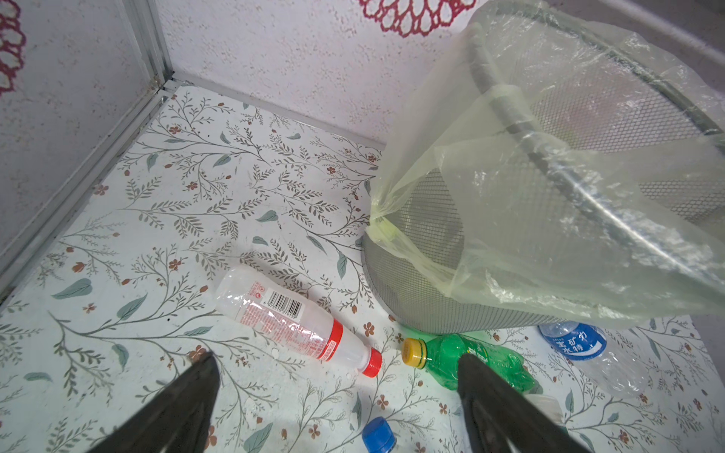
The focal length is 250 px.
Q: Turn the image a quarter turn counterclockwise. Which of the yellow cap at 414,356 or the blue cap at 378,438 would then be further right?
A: The blue cap.
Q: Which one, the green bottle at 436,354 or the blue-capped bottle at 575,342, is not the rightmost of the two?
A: The green bottle.
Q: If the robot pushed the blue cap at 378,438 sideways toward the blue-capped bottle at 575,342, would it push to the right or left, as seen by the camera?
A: Right.
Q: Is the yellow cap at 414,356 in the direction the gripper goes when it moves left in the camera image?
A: No.
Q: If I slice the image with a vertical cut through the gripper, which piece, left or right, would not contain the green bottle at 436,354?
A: Left.
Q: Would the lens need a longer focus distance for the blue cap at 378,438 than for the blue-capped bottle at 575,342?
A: No.
